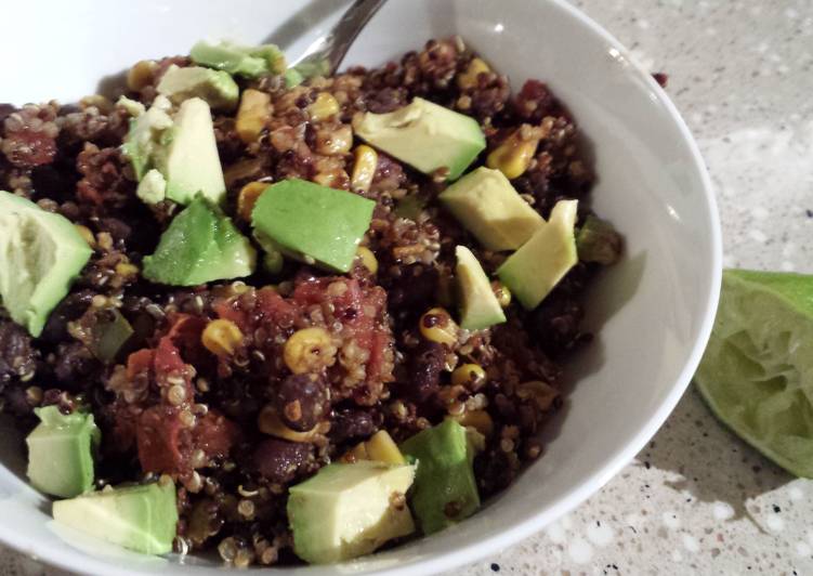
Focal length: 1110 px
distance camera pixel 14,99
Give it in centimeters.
26.1 cm or so.
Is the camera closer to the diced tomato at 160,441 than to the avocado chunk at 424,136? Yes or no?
Yes.
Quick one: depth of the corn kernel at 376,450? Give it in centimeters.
Estimated at 22.4 cm.
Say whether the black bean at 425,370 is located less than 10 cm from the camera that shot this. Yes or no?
No.
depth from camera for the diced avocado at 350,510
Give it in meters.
Estimated at 0.209 m.
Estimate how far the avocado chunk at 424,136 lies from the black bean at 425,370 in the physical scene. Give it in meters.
~0.057 m
